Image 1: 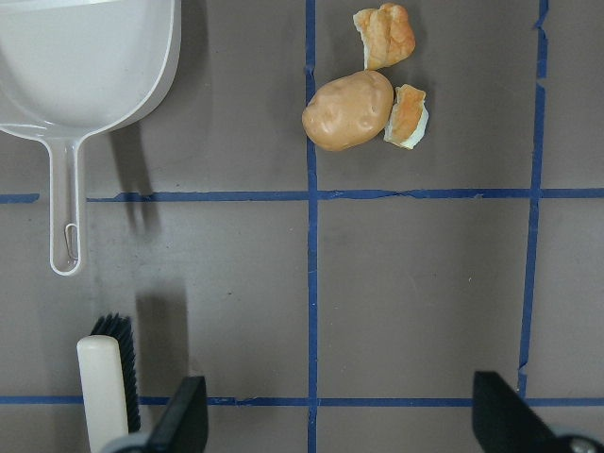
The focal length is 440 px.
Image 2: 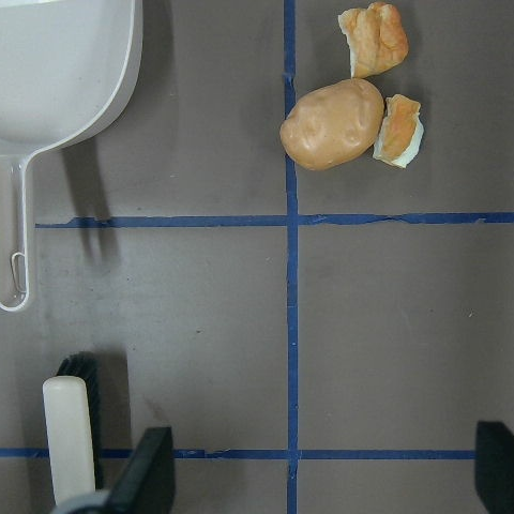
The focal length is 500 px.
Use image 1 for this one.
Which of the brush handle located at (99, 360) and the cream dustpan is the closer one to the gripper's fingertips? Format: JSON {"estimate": "brush handle"}
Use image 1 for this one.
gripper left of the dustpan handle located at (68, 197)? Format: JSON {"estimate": false}
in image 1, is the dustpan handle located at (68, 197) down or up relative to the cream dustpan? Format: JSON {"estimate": "down"}
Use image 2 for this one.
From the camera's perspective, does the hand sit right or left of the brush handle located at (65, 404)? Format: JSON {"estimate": "right"}
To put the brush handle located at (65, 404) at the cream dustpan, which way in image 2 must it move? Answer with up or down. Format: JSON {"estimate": "up"}
